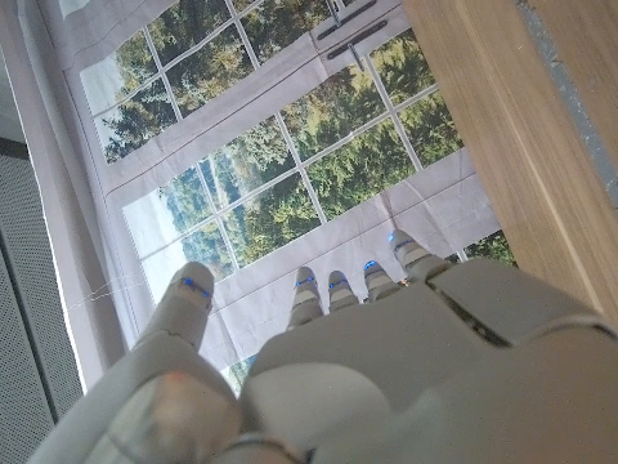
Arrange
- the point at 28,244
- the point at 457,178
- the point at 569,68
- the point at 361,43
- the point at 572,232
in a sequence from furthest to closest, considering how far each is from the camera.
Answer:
the point at 28,244
the point at 361,43
the point at 457,178
the point at 572,232
the point at 569,68

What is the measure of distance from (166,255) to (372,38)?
0.588 meters

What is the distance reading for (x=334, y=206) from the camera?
22.00 inches

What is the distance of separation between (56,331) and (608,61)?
1.690 m

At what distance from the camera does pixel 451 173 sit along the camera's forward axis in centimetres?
50.6

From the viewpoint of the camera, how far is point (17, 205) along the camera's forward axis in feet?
4.428

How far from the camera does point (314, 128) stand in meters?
0.580

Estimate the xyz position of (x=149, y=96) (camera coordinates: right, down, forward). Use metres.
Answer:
(-0.357, -0.283, 0.698)

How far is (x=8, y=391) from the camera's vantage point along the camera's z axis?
1071mm

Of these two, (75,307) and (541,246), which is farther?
(75,307)

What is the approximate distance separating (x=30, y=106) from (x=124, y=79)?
24.7 centimetres

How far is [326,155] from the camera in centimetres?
57.0

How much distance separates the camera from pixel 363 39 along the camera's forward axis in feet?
1.845

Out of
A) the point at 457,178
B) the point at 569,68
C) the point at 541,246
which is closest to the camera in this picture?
the point at 569,68

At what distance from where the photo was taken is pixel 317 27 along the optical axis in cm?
59.0

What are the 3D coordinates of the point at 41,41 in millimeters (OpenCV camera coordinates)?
(-664, -437, 799)

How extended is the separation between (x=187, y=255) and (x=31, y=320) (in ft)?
3.355

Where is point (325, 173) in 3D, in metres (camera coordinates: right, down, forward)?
(0.034, -0.105, 0.568)

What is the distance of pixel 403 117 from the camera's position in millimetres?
534

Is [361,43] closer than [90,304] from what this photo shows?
Yes

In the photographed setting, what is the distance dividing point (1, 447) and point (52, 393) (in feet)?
0.570

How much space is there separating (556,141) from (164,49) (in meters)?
0.774

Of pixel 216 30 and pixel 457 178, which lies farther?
pixel 216 30
